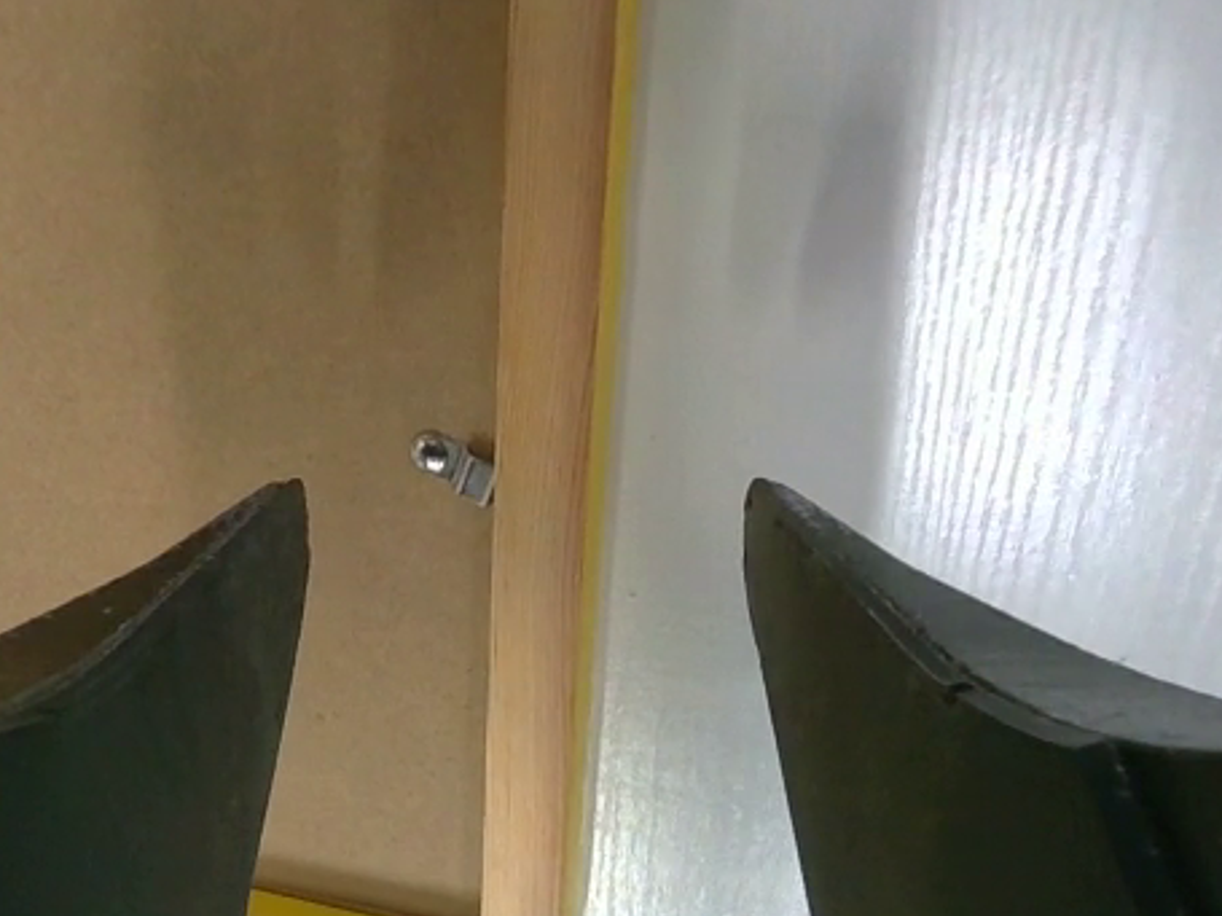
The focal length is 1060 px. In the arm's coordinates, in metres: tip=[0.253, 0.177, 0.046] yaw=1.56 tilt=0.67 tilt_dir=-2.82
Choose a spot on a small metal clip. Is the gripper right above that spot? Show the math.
Small metal clip: at (439, 455)
Going straight down, the gripper lands at: (566, 425)
Error right in the image ≈ -0.025 m
Error up in the image ≈ -0.009 m
Image right, in the arm's axes = (cos(yaw), sin(yaw)) = (cos(1.56), sin(1.56)) = (0.011, 1.000)
Image up, in the arm's axes = (-sin(yaw), cos(yaw)) = (-1.000, 0.011)
Move = error right × image right + error up × image up = -0.025 × (0.011, 1.000) + (-0.009) × (-1.000, 0.011) = (0.009, -0.025) m
Target = tip + move = (0.253, 0.177) + (0.009, -0.025) = (0.262, 0.152) m
Distance to move = √(0.009² + (-0.025)²) = 0.027 m
Lined up (within 0.02 m)? 0.027 ≥ 0.02, so no
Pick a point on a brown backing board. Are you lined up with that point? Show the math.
Brown backing board: at (84, 57)
Going straight down, the gripper lands at: (566, 425)
Error right in the image ≈ -0.089 m
Error up in the image ≈ 0.061 m
Image right, in the arm's axes = (cos(yaw), sin(yaw)) = (cos(1.56), sin(1.56)) = (0.011, 1.000)
Image up, in the arm's axes = (-sin(yaw), cos(yaw)) = (-1.000, 0.011)
Move = error right × image right + error up × image up = -0.089 × (0.011, 1.000) + 0.061 × (-1.000, 0.011) = (-0.062, -0.088) m
Target = tip + move = (0.253, 0.177) + (-0.062, -0.088) = (0.191, 0.089) m
Distance to move = √((-0.062)² + (-0.088)²) = 0.108 m
Lined up (within 0.02 m)? 0.108 ≥ 0.02, so no
